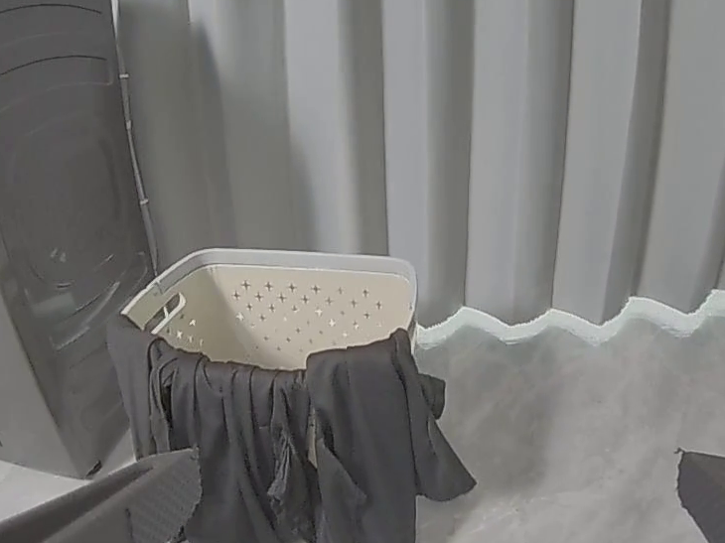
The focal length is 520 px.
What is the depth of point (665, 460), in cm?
79.1
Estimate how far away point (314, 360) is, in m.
0.543
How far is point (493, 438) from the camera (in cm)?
87.2
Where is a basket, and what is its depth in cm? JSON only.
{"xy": [285, 302], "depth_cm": 81.9}
